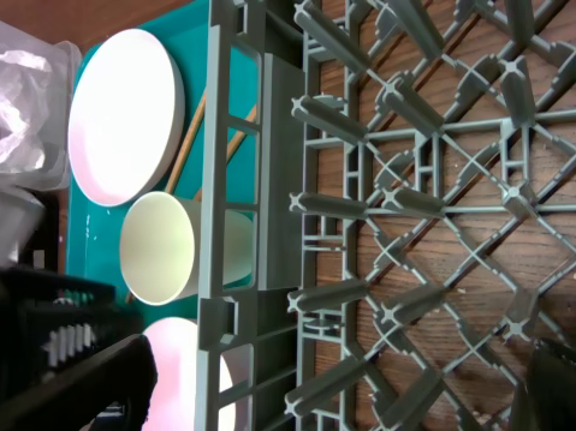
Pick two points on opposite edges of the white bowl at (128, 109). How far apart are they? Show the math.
True span ~ 18.4 cm
Edge pixels: (107, 205), (146, 31)
Span in the image = sqrt((146 - 107)**2 + (205 - 31)**2) = 178 px
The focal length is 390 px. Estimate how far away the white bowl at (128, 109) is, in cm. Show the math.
Depth = focal length * true span / span in the image = 390 * 18.4 / 178 = 40.3 cm
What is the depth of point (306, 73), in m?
0.296
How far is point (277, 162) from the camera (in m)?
0.267
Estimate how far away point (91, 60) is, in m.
0.434
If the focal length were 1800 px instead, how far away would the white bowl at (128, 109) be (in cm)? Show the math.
Depth = focal length * true span / span in the image = 1800 * 18.4 / 178 = 186.1 cm
